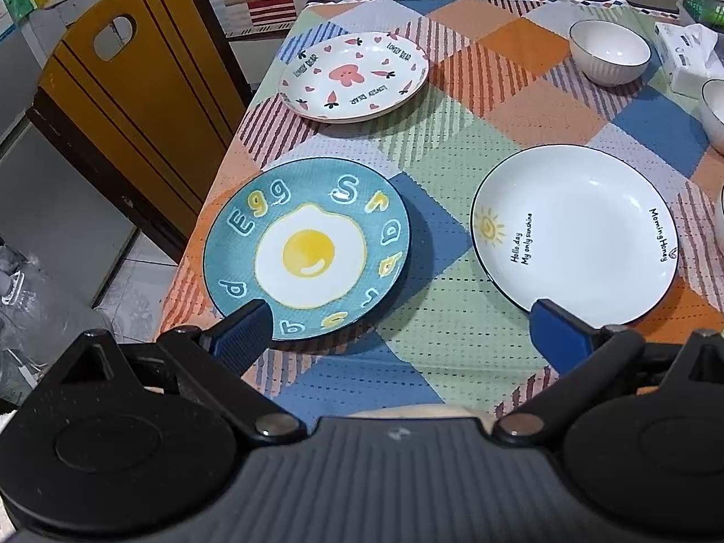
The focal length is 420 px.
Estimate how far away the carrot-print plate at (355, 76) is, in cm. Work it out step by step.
True span ≈ 19.8 cm
Edges: (282, 98), (427, 56)
Span in pixels = √((427 - 282)² + (98 - 56)²) = 151 px
Distance from the camera = focal length · true span / span in pixels = 420 · 19.8 / 151 = 55.1 cm
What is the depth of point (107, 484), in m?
0.04
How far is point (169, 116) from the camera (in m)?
0.63
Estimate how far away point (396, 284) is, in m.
0.37
